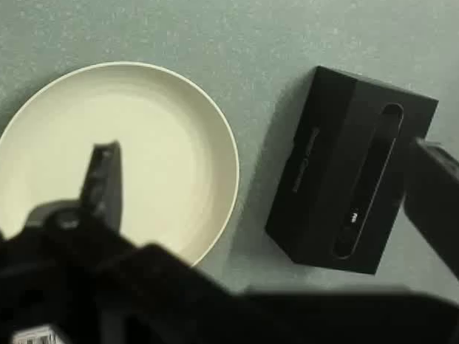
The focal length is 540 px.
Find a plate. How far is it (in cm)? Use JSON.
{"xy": [130, 103], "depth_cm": 55.1}
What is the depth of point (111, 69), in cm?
52.1
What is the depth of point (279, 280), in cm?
64.3
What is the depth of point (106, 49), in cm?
53.8
